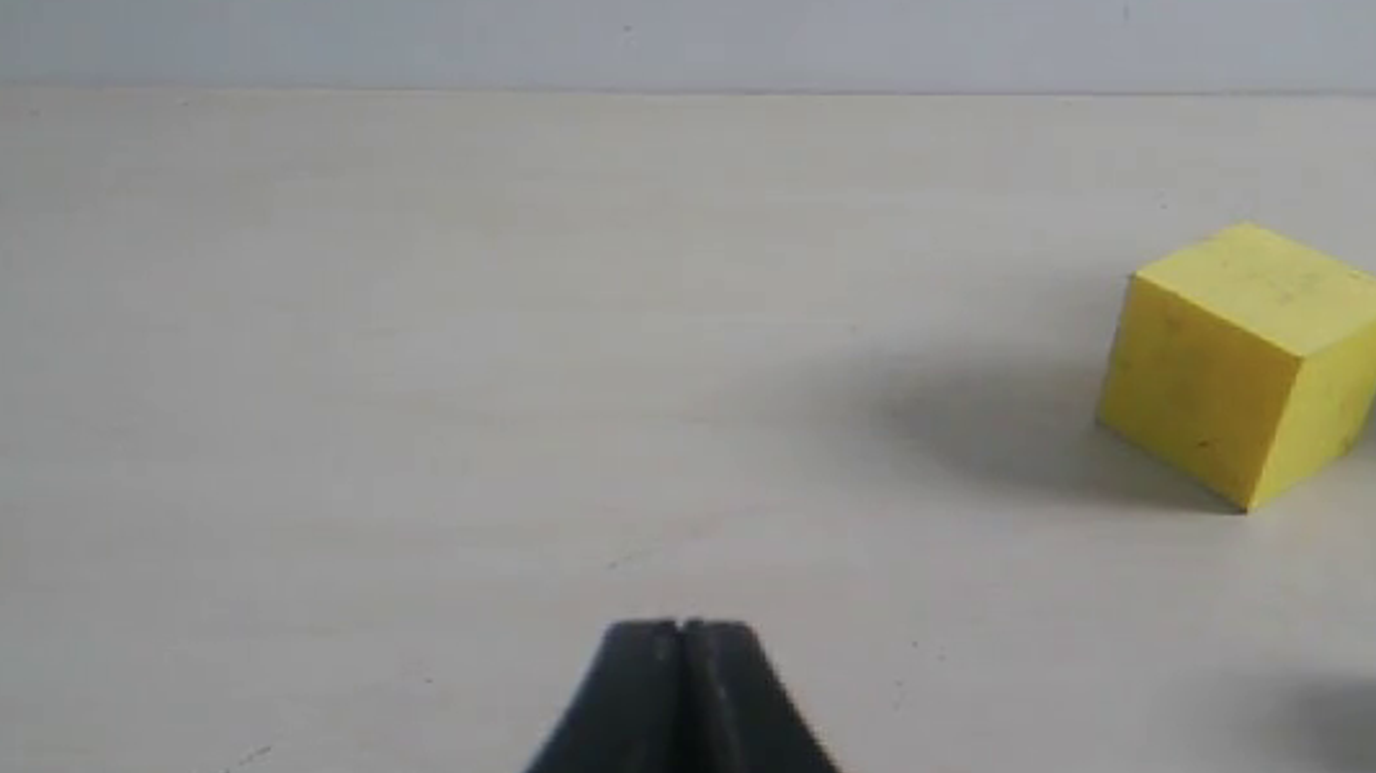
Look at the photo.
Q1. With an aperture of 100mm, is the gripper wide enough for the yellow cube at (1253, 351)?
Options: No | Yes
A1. Yes

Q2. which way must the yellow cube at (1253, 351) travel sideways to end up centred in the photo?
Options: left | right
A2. left

